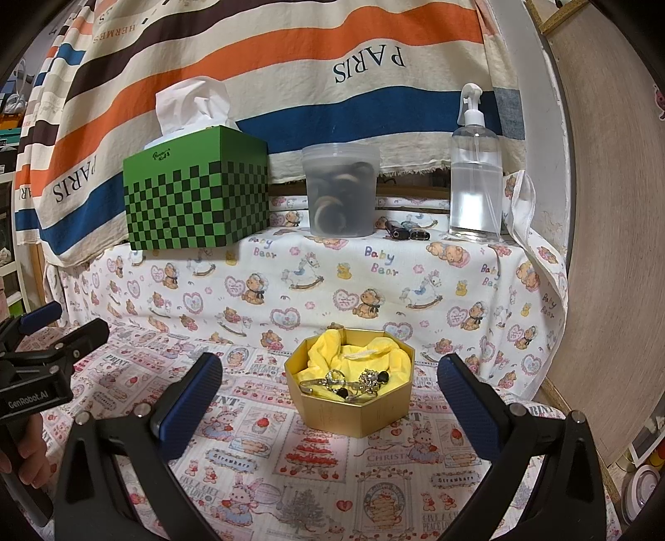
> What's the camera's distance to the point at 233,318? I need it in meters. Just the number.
0.305
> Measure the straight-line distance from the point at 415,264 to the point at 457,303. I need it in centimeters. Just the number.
7.0
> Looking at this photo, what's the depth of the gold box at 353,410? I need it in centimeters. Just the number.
17.4
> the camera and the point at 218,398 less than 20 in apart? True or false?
True
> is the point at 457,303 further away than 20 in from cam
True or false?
False
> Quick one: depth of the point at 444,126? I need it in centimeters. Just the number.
27.1
